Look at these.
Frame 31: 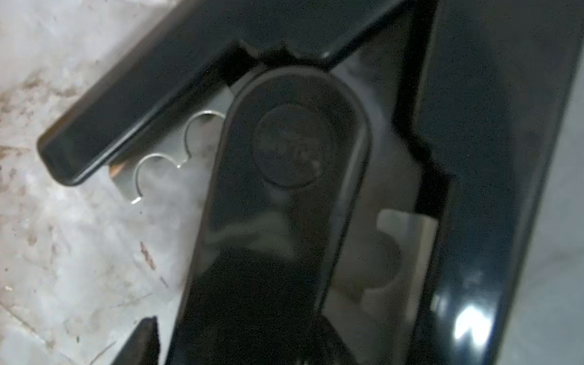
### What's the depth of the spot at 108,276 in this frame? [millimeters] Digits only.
110

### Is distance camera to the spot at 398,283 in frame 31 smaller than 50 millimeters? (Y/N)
N

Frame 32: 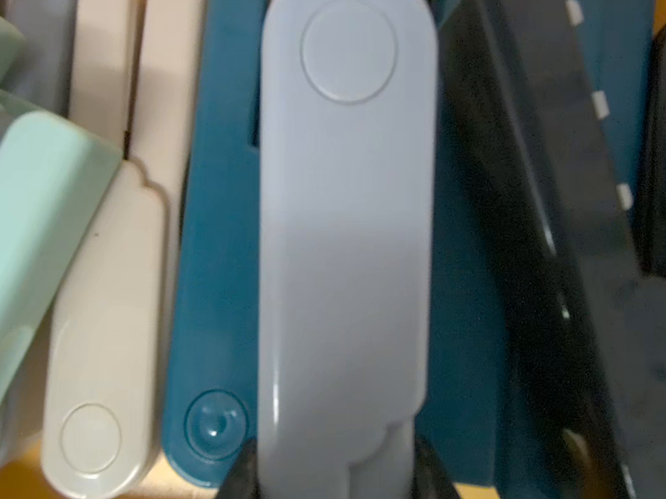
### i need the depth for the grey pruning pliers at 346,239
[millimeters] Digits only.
72

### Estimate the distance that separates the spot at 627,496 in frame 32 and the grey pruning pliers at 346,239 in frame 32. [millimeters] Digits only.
67

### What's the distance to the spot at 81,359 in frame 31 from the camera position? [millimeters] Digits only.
116

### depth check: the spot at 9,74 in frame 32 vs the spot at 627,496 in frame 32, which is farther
spot at 9,74 in frame 32

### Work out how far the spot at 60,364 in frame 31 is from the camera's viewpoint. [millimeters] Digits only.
117

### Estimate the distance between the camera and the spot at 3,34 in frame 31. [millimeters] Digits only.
99

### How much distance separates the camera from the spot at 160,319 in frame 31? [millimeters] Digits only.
110

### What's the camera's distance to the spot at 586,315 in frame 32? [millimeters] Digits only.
76

